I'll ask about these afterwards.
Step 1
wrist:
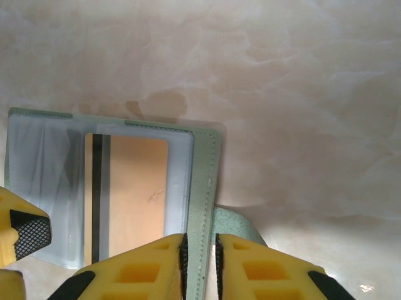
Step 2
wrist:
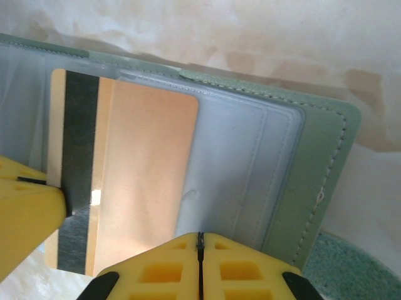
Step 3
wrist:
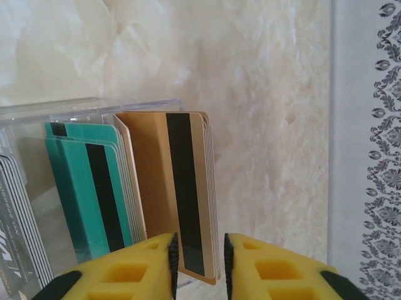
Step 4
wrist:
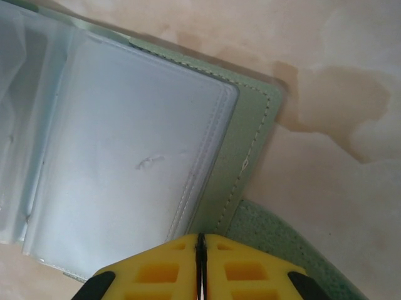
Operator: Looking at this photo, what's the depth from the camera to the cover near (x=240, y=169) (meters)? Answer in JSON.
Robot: {"result_m": 0.090}
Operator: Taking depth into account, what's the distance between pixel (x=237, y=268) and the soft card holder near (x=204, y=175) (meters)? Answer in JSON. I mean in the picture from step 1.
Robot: {"result_m": 0.072}
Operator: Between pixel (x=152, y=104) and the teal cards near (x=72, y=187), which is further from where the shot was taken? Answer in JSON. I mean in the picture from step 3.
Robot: {"result": "pixel (x=152, y=104)"}
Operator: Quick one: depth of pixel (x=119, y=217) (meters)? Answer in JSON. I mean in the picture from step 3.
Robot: {"result_m": 0.104}
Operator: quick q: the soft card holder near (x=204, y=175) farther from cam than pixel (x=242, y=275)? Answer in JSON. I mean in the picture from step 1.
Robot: {"result": true}
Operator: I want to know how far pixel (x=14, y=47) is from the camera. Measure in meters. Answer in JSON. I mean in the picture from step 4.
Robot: {"result_m": 0.094}
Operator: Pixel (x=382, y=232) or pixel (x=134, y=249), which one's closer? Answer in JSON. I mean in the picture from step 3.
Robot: {"result": "pixel (x=134, y=249)"}
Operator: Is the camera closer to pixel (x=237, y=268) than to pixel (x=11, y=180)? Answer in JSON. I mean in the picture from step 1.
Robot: {"result": true}
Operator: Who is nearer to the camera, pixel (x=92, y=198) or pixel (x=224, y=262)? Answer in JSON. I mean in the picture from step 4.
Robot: {"result": "pixel (x=224, y=262)"}
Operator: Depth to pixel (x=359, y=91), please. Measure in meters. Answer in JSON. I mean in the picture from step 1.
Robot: {"result_m": 0.107}
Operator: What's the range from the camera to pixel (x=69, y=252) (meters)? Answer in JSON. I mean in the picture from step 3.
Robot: {"result_m": 0.152}
